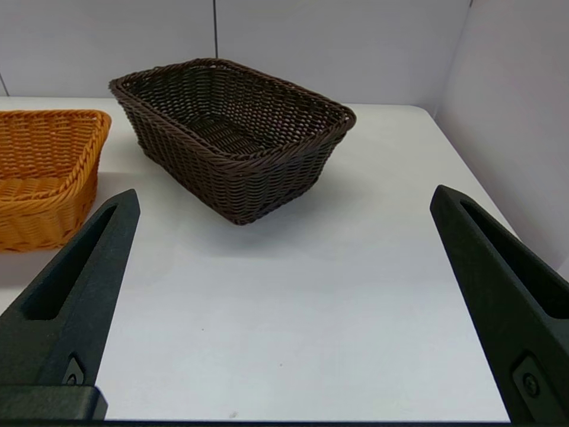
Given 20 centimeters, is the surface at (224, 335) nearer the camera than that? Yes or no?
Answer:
No.
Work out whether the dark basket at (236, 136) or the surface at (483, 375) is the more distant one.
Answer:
Comparing the surface at (483, 375) and the dark basket at (236, 136), the more distant object is the dark basket at (236, 136).
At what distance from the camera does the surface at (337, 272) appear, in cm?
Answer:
Along the camera's viewing axis, the surface at (337, 272) is 37.6 centimeters out.
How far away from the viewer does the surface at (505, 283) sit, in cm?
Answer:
From the lens, the surface at (505, 283) is about 9.1 centimeters away.
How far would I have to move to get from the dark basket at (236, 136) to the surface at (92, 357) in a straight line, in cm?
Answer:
The dark basket at (236, 136) and the surface at (92, 357) are 50.8 centimeters apart.
